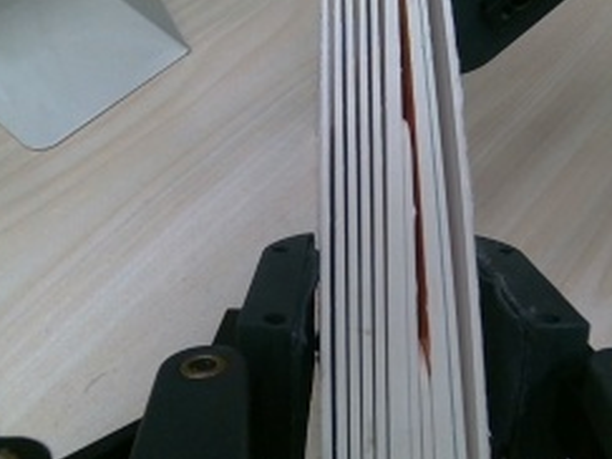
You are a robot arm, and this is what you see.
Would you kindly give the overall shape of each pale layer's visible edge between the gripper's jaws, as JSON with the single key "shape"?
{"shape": "long thin strip"}
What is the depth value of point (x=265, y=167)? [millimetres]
About 234 millimetres.
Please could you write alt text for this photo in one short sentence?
A black gripper holds a stack of thin, pale layers above a light wood-grain surface.
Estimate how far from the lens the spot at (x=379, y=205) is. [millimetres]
Depth: 88 millimetres.
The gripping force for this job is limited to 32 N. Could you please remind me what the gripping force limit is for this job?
The gripping force limit is 32 N.
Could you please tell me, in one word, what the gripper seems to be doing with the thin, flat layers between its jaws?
Gripping
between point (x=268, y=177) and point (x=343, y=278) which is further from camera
Probably point (x=268, y=177).
